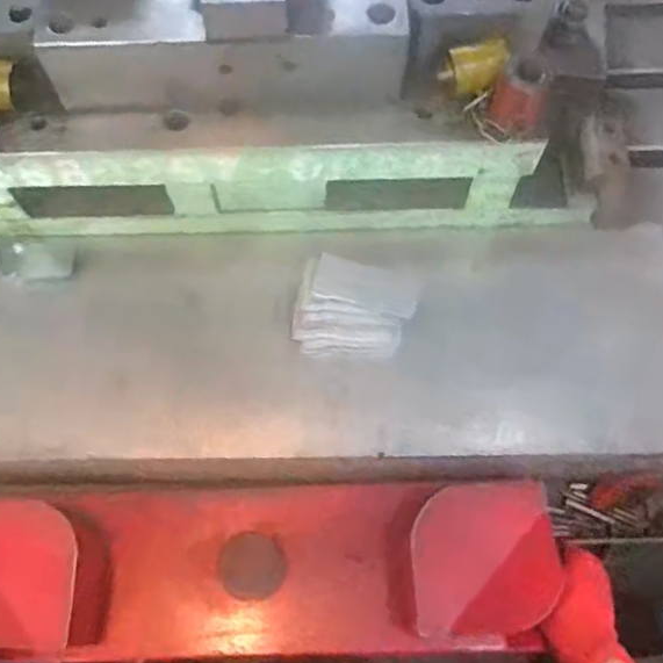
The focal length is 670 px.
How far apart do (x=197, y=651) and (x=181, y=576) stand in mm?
68

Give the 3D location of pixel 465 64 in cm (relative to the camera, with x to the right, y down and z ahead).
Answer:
(10.5, -21.1, 53.5)

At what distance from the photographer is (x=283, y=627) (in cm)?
62.8

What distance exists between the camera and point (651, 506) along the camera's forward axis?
828 millimetres

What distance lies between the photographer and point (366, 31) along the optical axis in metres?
0.501

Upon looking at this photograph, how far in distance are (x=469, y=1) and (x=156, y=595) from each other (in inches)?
23.18

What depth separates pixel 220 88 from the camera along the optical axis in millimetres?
535

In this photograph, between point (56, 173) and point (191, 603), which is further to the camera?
point (191, 603)

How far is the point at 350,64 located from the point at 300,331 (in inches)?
8.91

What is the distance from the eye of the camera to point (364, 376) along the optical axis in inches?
23.57

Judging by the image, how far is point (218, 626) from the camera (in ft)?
2.071

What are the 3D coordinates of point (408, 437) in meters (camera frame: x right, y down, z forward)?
(0.066, 0.091, 0.586)

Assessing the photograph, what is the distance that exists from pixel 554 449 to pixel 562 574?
0.323ft

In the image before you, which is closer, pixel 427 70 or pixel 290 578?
pixel 427 70

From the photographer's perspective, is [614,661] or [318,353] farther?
[318,353]

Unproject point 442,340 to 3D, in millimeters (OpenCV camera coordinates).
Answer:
(103, 9, 628)

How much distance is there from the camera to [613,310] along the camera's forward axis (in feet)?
2.057

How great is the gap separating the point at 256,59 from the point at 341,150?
0.320 ft

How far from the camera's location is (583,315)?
0.631 metres

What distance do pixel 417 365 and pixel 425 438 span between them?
6.9 centimetres

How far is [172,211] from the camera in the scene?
25.04 inches
